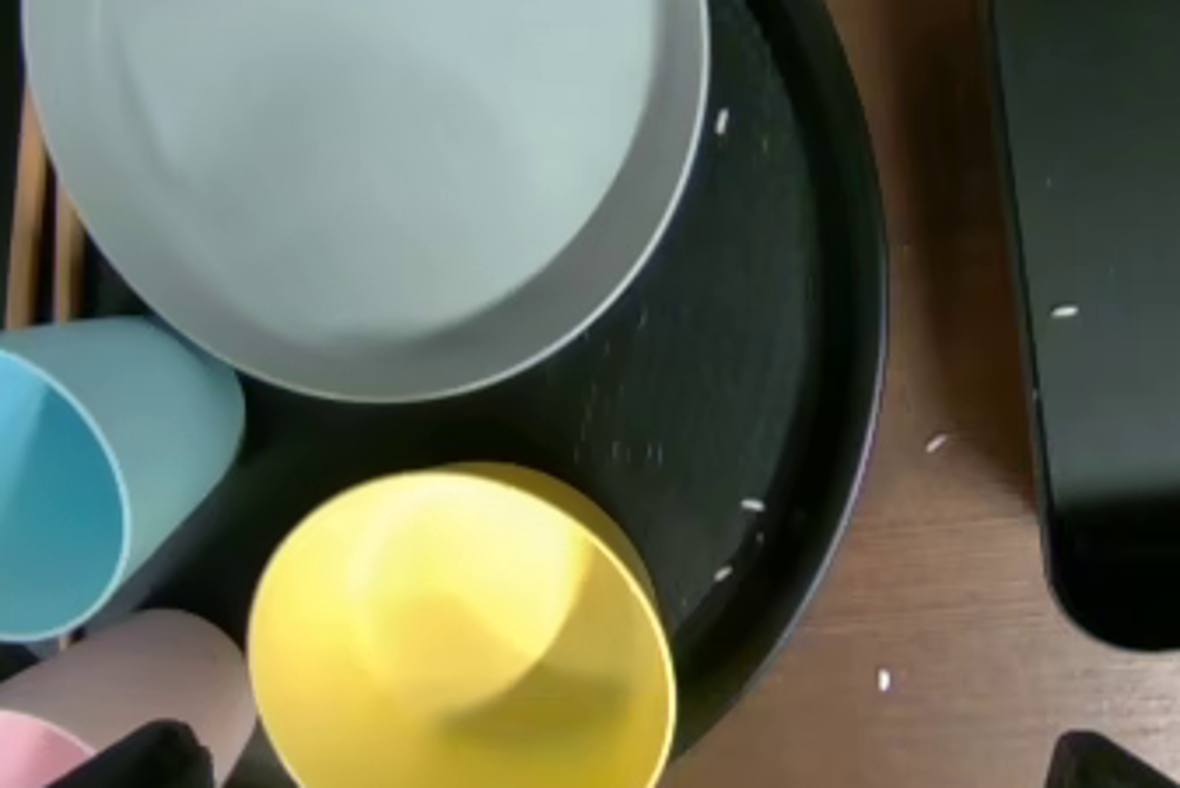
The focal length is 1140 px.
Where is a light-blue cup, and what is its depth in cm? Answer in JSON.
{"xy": [40, 443], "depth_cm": 32.9}
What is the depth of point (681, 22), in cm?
29.0
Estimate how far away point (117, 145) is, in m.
0.323
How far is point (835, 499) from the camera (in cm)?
30.8
